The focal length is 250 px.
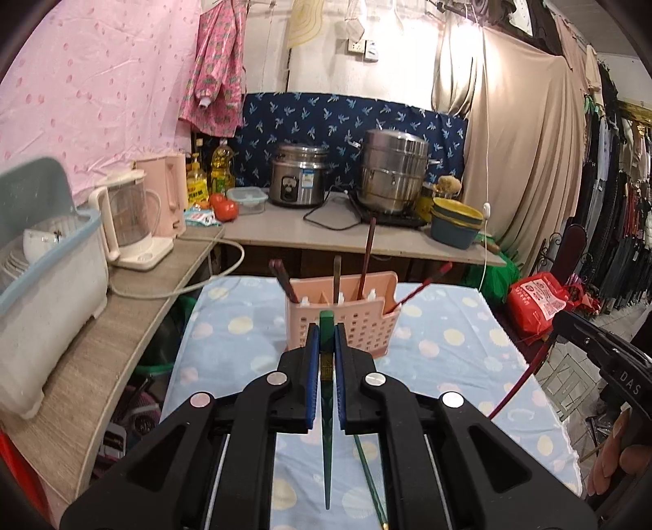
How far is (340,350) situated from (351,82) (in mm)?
1400

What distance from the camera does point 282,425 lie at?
63mm

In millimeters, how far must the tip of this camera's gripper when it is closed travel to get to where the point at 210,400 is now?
77

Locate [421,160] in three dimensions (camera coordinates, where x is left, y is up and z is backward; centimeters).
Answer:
(-36.1, 39.7, -85.1)

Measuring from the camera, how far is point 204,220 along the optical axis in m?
0.739

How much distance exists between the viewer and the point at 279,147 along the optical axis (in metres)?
0.922

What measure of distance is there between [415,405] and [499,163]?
1.392 m

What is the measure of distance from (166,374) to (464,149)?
4.995ft

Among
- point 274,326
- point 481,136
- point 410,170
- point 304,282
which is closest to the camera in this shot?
point 304,282

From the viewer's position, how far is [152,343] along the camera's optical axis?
0.516 meters

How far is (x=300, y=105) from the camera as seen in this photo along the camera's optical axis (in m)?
1.033

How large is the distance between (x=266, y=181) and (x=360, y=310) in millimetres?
1113

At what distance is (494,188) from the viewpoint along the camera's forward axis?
1065 mm

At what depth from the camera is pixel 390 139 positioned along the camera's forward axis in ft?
2.647

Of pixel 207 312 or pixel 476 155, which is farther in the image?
pixel 476 155

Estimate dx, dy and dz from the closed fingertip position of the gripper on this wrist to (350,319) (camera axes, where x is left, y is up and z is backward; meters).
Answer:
(-0.035, -0.044, -0.225)

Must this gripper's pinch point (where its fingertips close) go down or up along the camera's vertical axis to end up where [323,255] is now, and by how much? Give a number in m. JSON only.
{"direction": "up", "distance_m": 0.066}

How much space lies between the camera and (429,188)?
3.457 feet

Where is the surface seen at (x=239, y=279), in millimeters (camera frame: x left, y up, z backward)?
(219, -38, -608)

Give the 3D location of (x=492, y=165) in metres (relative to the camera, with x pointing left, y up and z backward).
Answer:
(-0.853, 0.509, -1.008)

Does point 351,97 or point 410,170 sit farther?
point 351,97

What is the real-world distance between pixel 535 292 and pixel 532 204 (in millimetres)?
518

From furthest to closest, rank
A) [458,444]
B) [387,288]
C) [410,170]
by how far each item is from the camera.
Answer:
[410,170] → [387,288] → [458,444]

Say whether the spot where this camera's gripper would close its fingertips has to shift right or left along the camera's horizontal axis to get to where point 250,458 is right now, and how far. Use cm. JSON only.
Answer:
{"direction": "left", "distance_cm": 1.7}

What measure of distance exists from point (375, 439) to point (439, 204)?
0.817 meters

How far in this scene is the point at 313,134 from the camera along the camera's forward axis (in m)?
1.115
